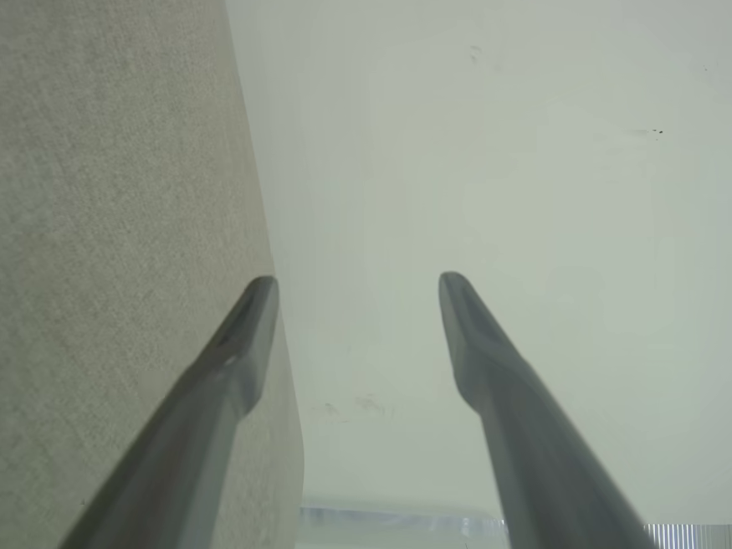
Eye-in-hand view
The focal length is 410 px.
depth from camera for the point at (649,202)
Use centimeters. 62.3 centimeters, roughly.
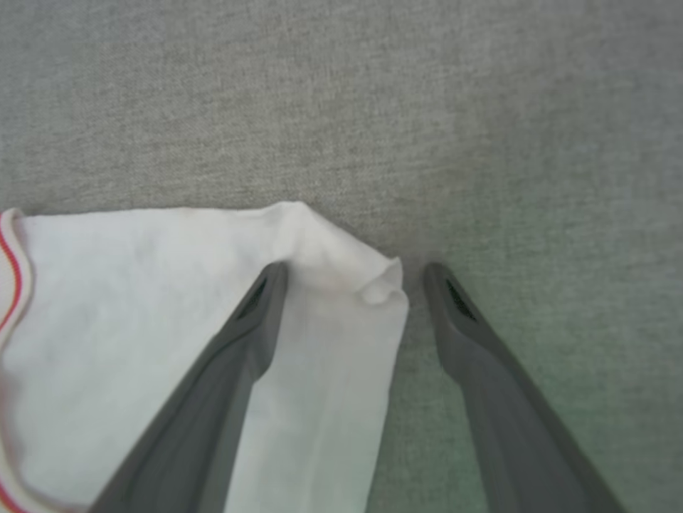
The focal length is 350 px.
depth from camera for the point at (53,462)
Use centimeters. 11.2 centimeters, roughly.
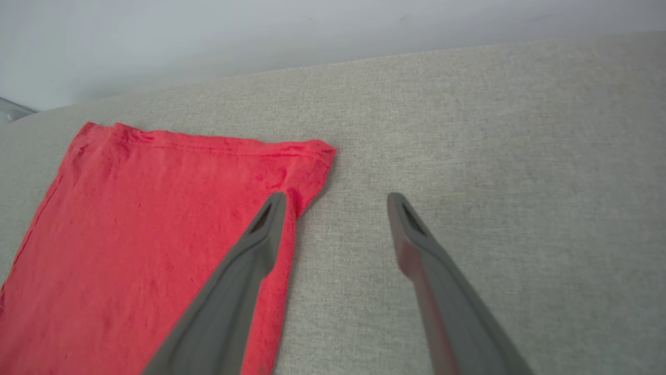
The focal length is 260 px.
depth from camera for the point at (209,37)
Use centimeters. 38.6 centimeters, roughly.
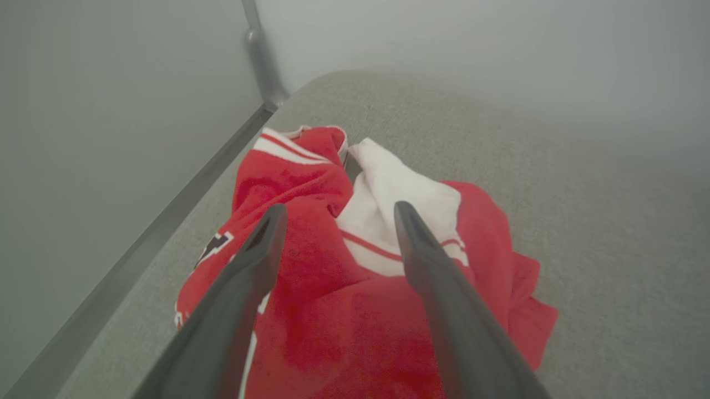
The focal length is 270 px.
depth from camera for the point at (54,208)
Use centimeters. 34.9 centimeters, roughly.
